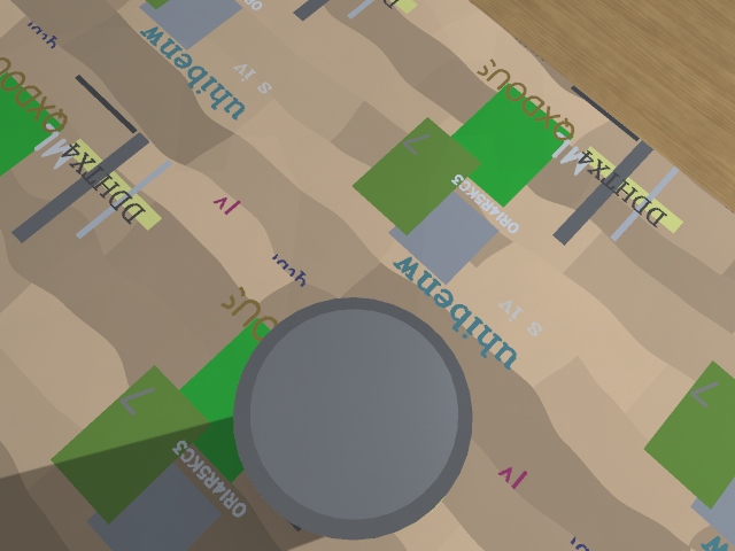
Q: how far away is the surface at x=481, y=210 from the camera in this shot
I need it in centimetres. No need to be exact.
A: 32 cm
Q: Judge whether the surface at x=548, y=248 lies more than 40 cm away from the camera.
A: no
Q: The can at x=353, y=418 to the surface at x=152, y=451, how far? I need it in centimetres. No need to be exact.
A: 15 cm
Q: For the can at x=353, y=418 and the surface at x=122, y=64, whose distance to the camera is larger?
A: the surface at x=122, y=64
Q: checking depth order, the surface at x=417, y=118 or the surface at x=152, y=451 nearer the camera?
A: the surface at x=152, y=451
